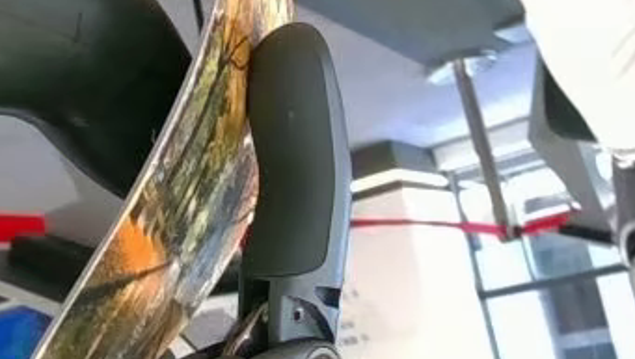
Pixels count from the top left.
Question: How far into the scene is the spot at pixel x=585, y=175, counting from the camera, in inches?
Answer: 132.3 in.

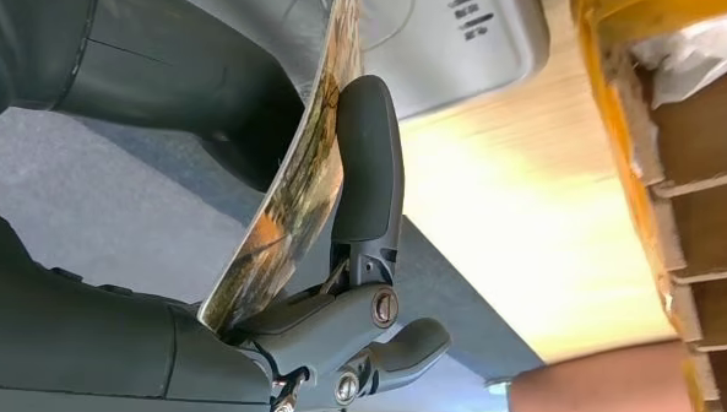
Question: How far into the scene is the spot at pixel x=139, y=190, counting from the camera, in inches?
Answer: 66.1 in.

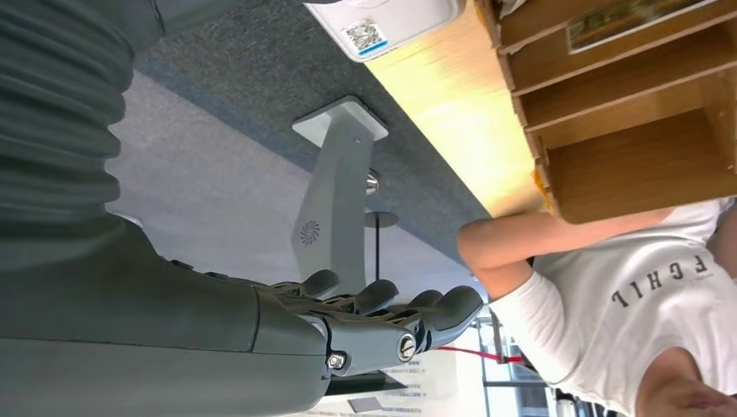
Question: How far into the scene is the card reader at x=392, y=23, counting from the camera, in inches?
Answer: 9.4 in.

